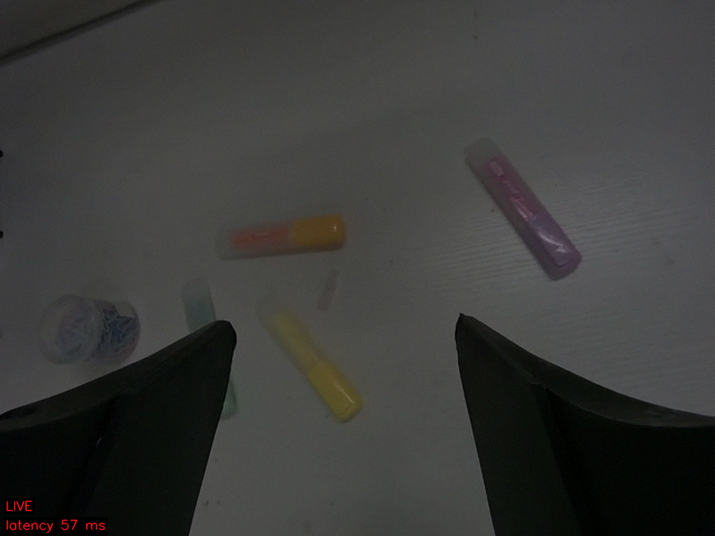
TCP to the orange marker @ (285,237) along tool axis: 6.9 in
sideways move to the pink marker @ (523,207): Right 4.9 in
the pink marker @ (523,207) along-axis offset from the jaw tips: 6.2 in
